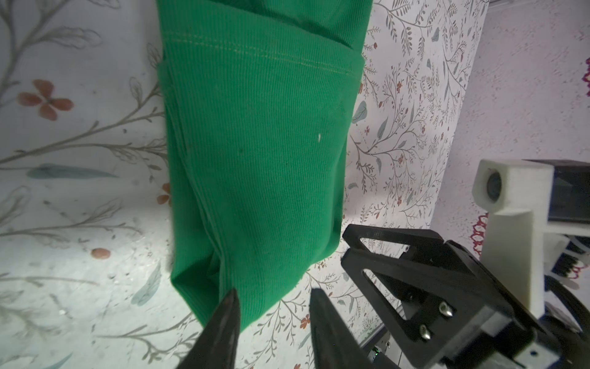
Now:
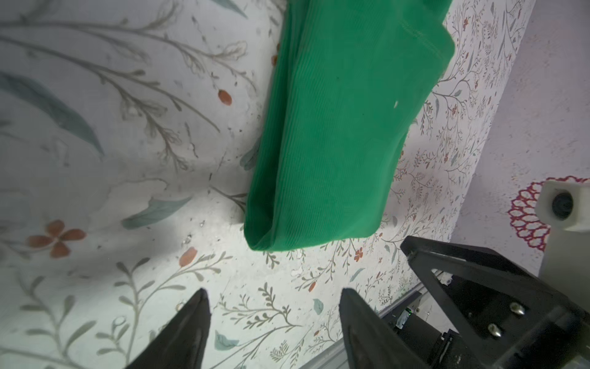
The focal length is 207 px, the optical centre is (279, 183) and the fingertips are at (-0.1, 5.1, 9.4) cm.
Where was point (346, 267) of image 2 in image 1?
[291, 337]
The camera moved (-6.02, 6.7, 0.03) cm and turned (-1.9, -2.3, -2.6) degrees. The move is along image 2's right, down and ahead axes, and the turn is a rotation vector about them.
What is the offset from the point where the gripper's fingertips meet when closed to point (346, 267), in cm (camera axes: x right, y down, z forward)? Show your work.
Same point in image 1: (291, 337)
Lens distortion: small
Corrected for the turn = (291, 337) rotated by (1.9, 2.3, 2.6) degrees = (292, 328)
Shift in y = 328 - 267 = 61 px
Pixels from centre = 328 - 183 = 145 px
Depth = (focal length · move down - pixels from centre · move ahead) / shift = (207 · 6.7 - 145 · 0.03) / 61 = (1386.9 - 4.35) / 61 = 1382.55 / 61 = 22.7 cm
Right of the camera ≈ 7.5 cm
Down from the camera ≈ 8.7 cm
Offset = (right, down, depth) - fingertips = (7.5, 8.7, 22.7) - (-0.1, 5.1, 9.4) = (7.6, 3.6, 13.3) cm
Is that point where the fingertips would close? no
